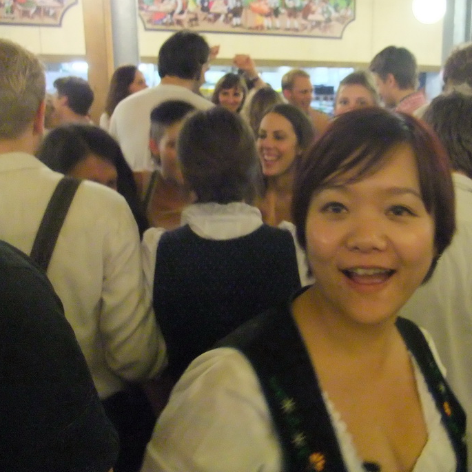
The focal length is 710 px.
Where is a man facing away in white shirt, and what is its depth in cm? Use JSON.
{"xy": [171, 87], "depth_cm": 379.0}
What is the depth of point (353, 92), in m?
4.279
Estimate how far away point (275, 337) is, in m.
1.972
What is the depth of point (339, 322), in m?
2.043
